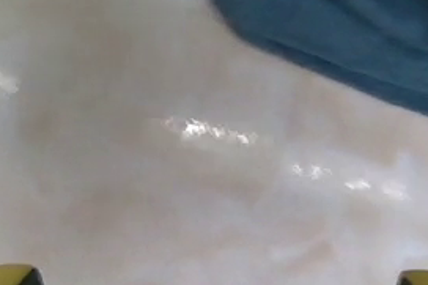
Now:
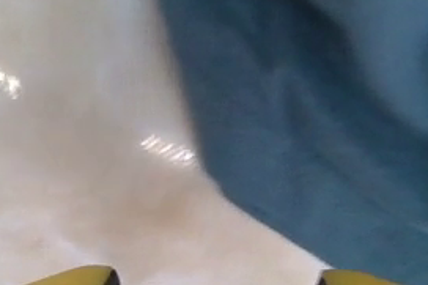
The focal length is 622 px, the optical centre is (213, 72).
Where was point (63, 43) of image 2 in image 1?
out of view
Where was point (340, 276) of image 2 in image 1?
on the gripper
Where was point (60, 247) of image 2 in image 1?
out of view
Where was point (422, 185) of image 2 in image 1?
out of view
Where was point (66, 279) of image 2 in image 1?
on the gripper
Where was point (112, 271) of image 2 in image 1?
on the gripper
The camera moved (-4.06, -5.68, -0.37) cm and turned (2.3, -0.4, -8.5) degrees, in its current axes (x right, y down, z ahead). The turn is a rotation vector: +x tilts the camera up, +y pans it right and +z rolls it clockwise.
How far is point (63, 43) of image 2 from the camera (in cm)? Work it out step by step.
In image 1: out of view, so can't triangulate
Depth ~ 14.7 cm
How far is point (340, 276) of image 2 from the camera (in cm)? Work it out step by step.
In image 1: it moves with the camera, so can't triangulate
Depth ~ 8.7 cm
